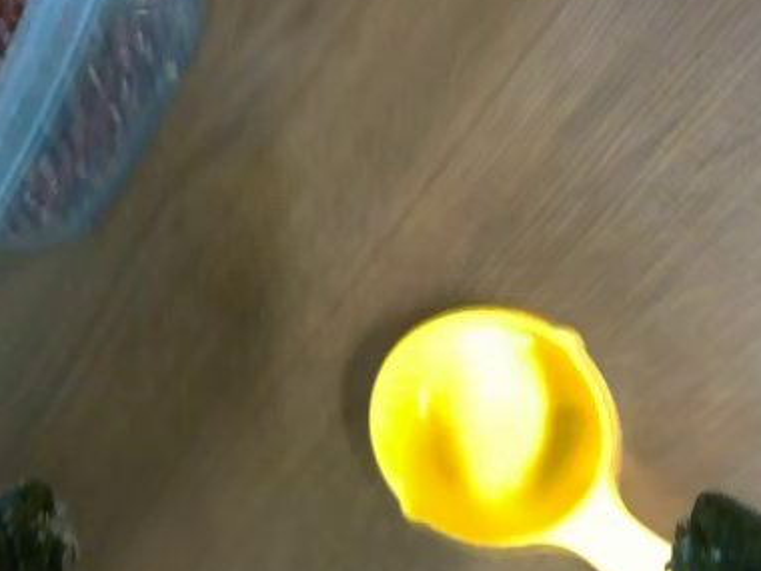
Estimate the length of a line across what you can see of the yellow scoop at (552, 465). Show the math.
Actual span ≈ 5.7 cm
Edge pixels: (516, 545), (597, 371)
Span in pixels = √((597 - 516)² + (545 - 371)²) = 192 px
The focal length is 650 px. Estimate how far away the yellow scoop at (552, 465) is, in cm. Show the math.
Depth = focal length · actual span / span in pixels = 650 · 5.7 / 192 = 19.3 cm
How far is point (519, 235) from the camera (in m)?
0.203
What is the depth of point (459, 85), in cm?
21.1
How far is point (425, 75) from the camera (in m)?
0.216
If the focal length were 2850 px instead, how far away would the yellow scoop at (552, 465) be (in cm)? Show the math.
Depth = focal length · actual span / span in pixels = 2850 · 5.7 / 192 = 84.6 cm
